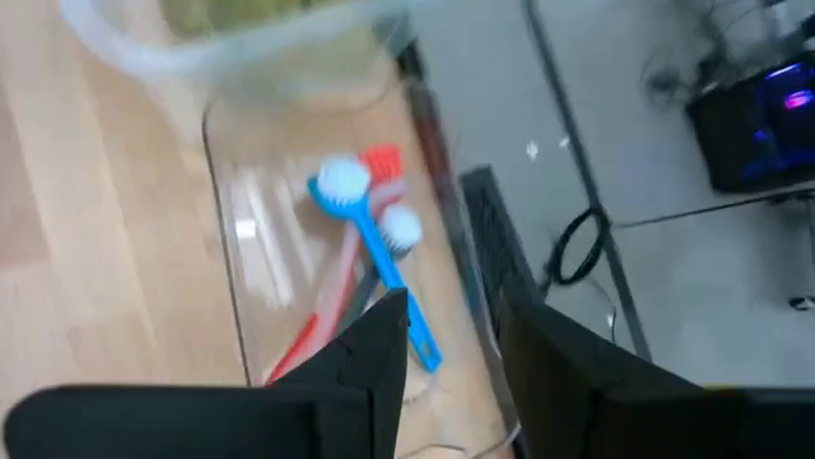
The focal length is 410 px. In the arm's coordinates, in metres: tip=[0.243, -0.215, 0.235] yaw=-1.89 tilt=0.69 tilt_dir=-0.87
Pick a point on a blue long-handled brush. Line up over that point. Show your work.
Blue long-handled brush: pixel (383, 260)
Going straight down, the gripper lands at: (301, 312)
Offset right in the image ≈ 0.053 m
Offset up in the image ≈ 0.040 m
Image right, in the arm's axes = (cos(yaw), sin(yaw)) = (cos(-1.89), sin(-1.89)) = (-0.314, -0.949)
Image up, in the arm's axes = (-sin(yaw), cos(yaw)) = (0.949, -0.314)
Move = offset right × image right + offset up × image up = 0.053 × (-0.314, -0.949) + 0.040 × (0.949, -0.314) = (0.021, -0.063) m
Target = tip + move = (0.243, -0.215) + (0.021, -0.063) = (0.264, -0.278) m
Length of the move = √(0.021² + (-0.063)²) = 0.066 m
Lined up before moving (within 0.02 m)? 0.066 ≥ 0.02, so no
